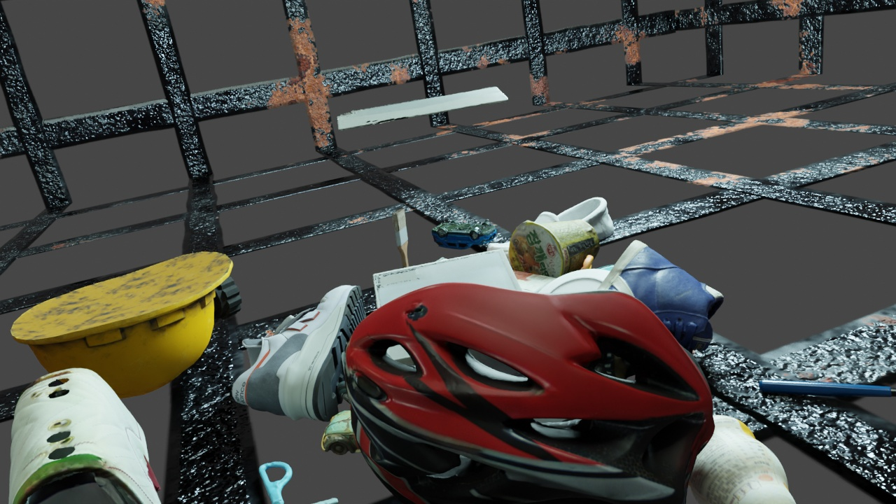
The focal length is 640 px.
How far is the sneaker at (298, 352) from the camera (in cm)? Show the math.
Edges: (338, 286), (299, 419)
True span across the line of sight ≈ 16.3 cm
Span in pixels = √((338 - 299)² + (419 - 286)²) = 139 px
Distance = focal length × true span / span in pixels = 640 × 16.3 / 139 = 75.1 cm
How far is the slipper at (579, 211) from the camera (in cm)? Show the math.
Edges: (487, 245), (613, 232)
True span across the line of sight ≈ 20.6 cm
Span in pixels = √((613 - 487)² + (245 - 232)²) = 127 px
Distance = focal length × true span / span in pixels = 640 × 20.6 / 127 = 103.8 cm
